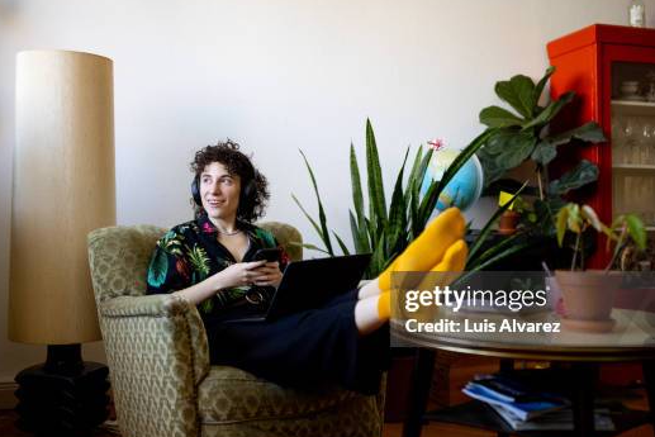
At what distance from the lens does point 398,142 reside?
3268 mm

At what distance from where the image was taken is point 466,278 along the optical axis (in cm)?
236

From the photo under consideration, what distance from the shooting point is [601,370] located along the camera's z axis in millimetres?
3186

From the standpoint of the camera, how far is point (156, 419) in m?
1.75

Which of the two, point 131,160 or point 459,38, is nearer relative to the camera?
point 131,160

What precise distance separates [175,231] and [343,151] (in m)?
1.28

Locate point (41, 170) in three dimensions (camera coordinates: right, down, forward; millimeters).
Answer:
(-937, -158, 2222)

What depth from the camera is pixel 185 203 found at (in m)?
2.92

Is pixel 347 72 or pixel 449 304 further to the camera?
pixel 347 72

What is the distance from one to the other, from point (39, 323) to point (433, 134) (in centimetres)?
198

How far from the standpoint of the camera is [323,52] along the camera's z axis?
3.12 m

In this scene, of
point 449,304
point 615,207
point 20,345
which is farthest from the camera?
point 615,207

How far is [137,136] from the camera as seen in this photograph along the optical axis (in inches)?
113

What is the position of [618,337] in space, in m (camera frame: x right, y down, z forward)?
(0.56, 0.23, 1.31)

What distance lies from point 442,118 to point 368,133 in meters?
0.92

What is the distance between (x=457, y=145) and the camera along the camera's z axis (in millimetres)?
3373

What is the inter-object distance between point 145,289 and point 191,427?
1.72 feet

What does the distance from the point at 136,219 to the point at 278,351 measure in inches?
55.5

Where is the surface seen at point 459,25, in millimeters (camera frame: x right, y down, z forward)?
(647, -947, 3363)

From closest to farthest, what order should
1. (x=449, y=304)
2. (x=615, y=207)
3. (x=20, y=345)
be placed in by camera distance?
1. (x=449, y=304)
2. (x=20, y=345)
3. (x=615, y=207)

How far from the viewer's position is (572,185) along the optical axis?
10.2ft

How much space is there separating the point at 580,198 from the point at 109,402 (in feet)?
7.49
